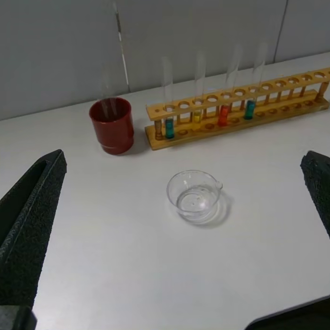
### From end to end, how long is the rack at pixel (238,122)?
39.8 cm.

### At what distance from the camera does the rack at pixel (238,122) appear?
64.7 cm.

